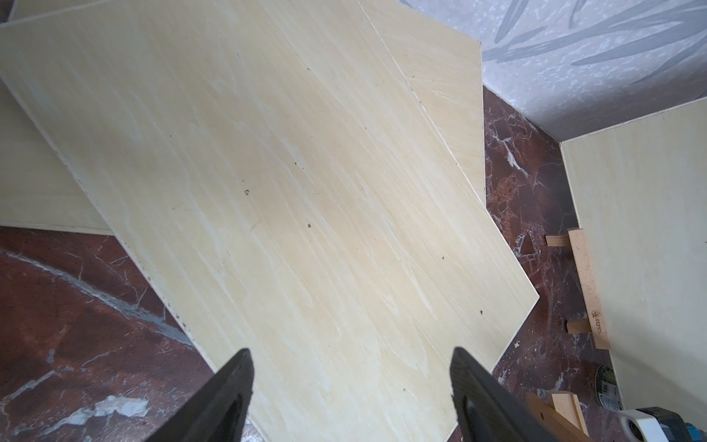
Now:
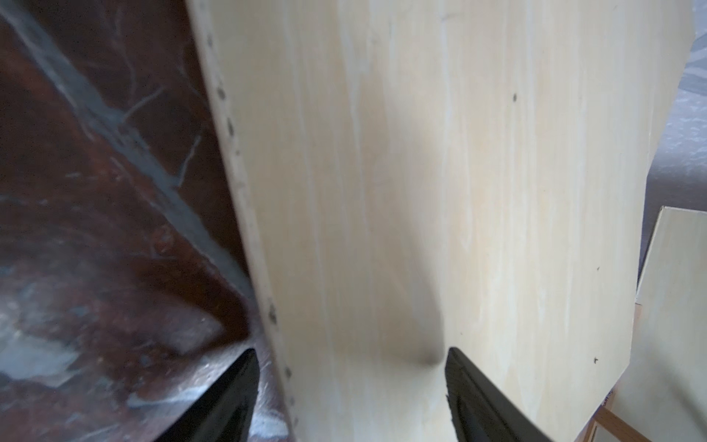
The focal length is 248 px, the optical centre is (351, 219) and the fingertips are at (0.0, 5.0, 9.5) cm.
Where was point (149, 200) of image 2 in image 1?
[155, 330]
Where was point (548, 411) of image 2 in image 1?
[439, 362]
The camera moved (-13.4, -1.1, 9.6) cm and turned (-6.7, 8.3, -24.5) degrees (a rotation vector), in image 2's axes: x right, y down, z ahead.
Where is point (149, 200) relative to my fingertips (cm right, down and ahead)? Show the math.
Match in image 1: (155, 330)
Lens distortion: small
Corrected for the turn = (155, 330) rotated by (6.7, -8.3, 24.5) degrees = (68, 203)
Disparity in x = 68 - 149 = -81 px
Pixels from centre = 68 - 351 = -283 px
Depth = (focal length * move right - pixels from centre * move ahead) / disparity = (248 * (-13.4) - (-283) * 9.6) / (-81) = (-3323.2 - (-2716.8)) / (-81) = -606.4 / (-81) = 7.5 cm
Right of the camera = (x - centre x) * depth / focal length = (149 - 351) * 7.5 / 248 = -6.1 cm
Down from the camera = (y - centre y) * depth / focal length = (200 - 219) * 7.5 / 248 = -0.6 cm
Offset = (right, down, depth) - fingertips = (-6.1, -0.6, 7.5) - (0.0, 5.0, 9.5) = (-6.1, -5.6, -2.0) cm
Would the fingertips close on that exact spot? no
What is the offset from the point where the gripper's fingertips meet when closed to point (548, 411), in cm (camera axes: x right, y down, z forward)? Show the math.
Match in image 1: (439, 362)
Lens distortion: small
Corrected for the turn = (439, 362) rotated by (6.7, -8.3, 24.5) degrees = (342, 338)
Disparity in x = 342 - 548 = -206 px
Pixels from centre = 342 - 351 = -9 px
Depth = (focal length * move right - pixels from centre * move ahead) / disparity = (248 * (-13.4) - (-9) * 9.6) / (-206) = (-3323.2 - (-86.4)) / (-206) = -3236.8 / (-206) = 15.7 cm
Right of the camera ~ 12.6 cm
Down from the camera ~ 11.4 cm
Offset = (right, down, depth) - fingertips = (12.6, 11.4, 15.7) - (0.0, 5.0, 9.5) = (12.6, 6.4, 6.2) cm
Would the fingertips close on that exact spot? no
